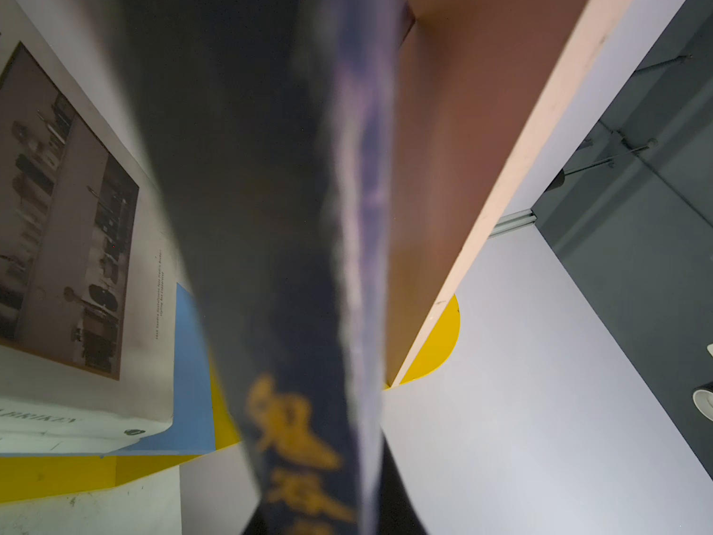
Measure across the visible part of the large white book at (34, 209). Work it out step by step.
Real size ≈ 22.4 cm
Endpoints: (34, 28), (34, 451)
Size in the image = 451 - 28 = 423 px
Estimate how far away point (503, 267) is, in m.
0.805
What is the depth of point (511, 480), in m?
0.609
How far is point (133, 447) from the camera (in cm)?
27.6
